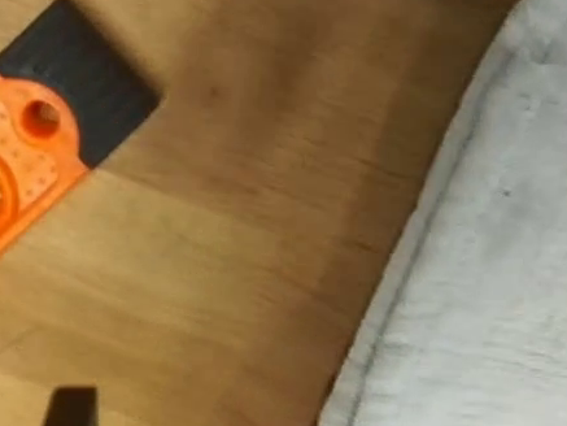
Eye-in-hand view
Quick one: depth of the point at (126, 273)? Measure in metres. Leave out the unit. 0.291
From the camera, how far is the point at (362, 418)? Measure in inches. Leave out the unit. 11.7
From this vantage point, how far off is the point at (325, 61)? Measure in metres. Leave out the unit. 0.274
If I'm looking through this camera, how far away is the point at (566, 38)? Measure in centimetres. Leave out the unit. 26.7
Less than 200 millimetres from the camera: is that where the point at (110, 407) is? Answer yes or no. No
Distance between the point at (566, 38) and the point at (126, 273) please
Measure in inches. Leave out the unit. 5.5
